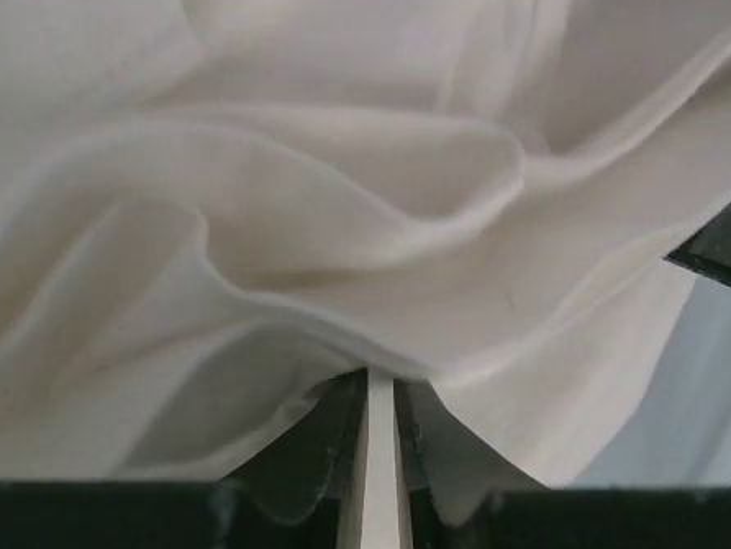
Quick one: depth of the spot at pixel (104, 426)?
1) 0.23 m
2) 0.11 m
2

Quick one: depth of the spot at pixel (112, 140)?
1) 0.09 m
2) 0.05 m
1

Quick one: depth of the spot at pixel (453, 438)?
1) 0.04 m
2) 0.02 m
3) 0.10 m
3

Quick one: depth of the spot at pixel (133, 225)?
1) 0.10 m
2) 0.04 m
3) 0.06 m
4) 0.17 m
1

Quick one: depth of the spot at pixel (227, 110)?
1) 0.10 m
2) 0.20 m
1

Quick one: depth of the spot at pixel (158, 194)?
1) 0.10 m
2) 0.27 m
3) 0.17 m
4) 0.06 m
1

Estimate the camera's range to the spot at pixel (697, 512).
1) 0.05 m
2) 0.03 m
2

